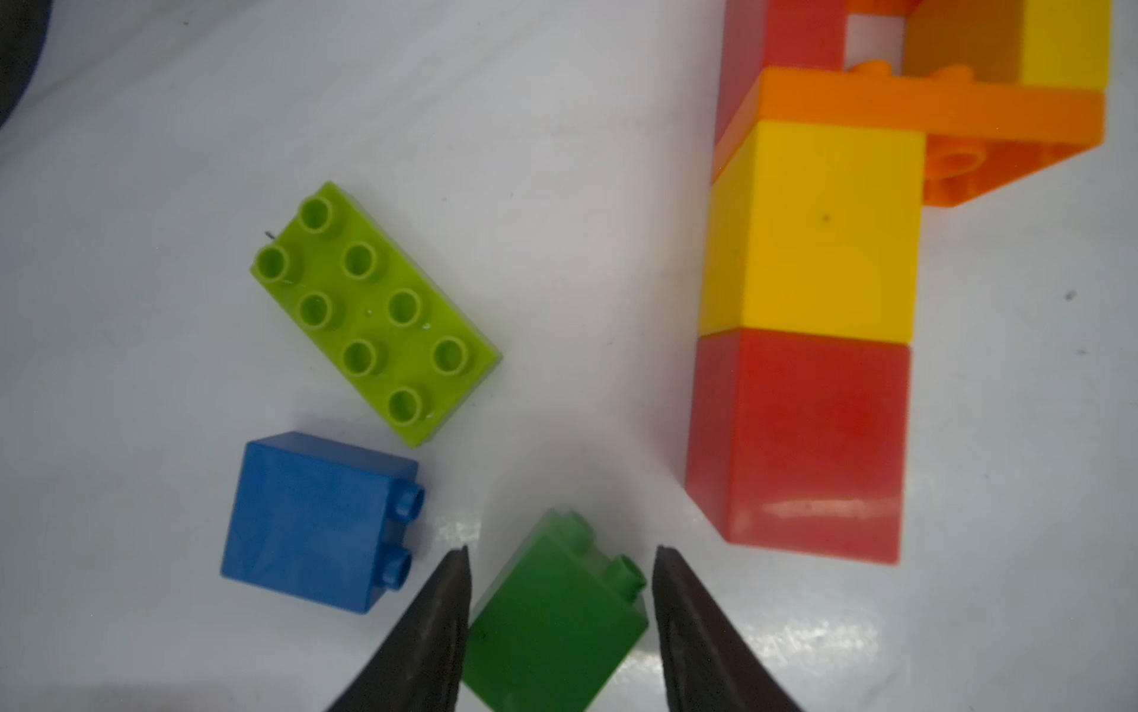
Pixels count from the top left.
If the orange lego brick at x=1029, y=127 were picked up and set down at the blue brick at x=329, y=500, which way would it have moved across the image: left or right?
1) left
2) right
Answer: 1)
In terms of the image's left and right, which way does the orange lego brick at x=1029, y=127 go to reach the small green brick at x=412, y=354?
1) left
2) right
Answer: 1)
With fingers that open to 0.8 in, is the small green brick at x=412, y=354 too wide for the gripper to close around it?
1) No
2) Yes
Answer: 2)
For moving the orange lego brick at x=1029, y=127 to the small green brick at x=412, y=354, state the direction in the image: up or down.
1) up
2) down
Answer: 2)
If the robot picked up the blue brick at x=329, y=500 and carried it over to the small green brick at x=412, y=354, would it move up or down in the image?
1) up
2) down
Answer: 1)
